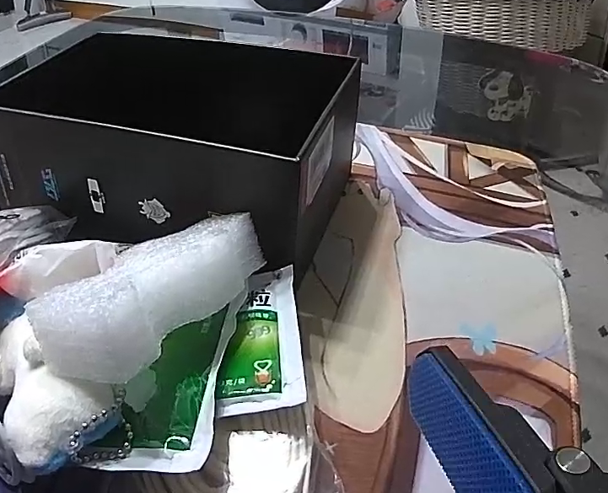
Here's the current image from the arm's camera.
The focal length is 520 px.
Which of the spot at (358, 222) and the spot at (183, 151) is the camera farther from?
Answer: the spot at (358, 222)
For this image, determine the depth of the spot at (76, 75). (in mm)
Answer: Estimated at 285 millimetres.
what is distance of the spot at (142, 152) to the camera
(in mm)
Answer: I'd estimate 203 millimetres.
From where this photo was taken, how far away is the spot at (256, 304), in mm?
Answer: Looks like 193 millimetres.
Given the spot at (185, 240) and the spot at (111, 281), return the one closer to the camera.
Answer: The spot at (111, 281) is nearer.
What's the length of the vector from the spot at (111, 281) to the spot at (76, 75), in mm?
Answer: Straight line: 206 millimetres.
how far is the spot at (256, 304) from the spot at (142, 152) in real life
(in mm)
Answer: About 78 millimetres apart.
